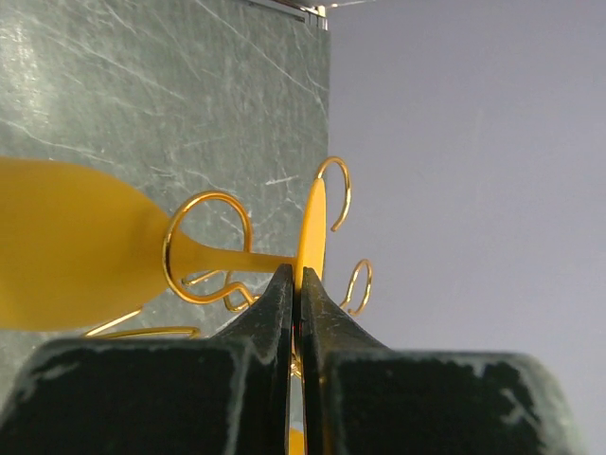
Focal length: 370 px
Prompt: Does point (402, 290) sit beyond the 50 inches mark from the camera?
Response: No.

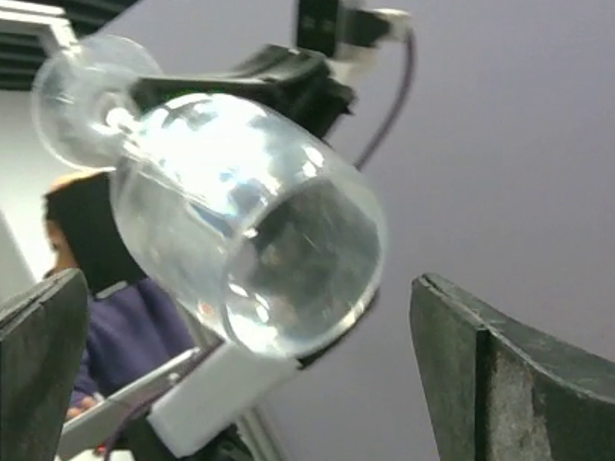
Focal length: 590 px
Prompt: Does point (463, 18) sit beyond the 40 inches mark from the camera?
Response: No.

